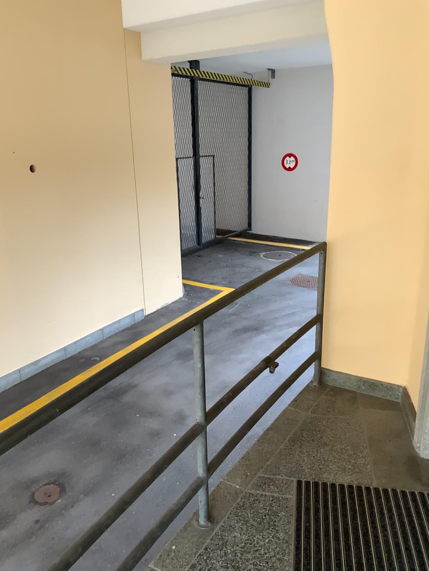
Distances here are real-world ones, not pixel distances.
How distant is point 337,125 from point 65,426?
11.0 feet

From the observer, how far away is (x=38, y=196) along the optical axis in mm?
4906

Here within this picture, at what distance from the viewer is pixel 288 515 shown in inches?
79.1

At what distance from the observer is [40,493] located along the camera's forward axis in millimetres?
3410

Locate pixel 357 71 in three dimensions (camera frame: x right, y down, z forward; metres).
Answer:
(0.77, -1.11, 2.53)

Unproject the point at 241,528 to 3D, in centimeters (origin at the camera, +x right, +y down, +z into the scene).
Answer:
(11, 102, 194)

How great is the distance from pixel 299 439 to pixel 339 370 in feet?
2.27

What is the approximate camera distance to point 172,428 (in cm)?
415

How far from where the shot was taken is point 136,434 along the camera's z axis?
4.04 metres

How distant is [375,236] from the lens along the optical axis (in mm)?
2721

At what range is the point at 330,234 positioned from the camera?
2.83m

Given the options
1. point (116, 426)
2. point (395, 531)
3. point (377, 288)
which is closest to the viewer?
point (395, 531)

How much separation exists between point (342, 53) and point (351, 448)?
6.84 ft

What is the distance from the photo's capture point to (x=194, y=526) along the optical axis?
6.40ft

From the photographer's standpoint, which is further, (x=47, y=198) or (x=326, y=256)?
(x=47, y=198)

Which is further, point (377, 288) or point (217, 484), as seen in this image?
point (377, 288)

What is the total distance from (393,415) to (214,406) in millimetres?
1389

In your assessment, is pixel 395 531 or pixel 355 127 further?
pixel 355 127

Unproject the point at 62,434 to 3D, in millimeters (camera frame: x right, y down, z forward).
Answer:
(-1303, 1346, 4102)

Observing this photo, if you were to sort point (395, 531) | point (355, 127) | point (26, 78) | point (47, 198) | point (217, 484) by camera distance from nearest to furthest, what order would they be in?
1. point (395, 531)
2. point (217, 484)
3. point (355, 127)
4. point (26, 78)
5. point (47, 198)

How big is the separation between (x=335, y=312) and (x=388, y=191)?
79cm

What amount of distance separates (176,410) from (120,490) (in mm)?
1110

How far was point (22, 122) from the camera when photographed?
4.66 m
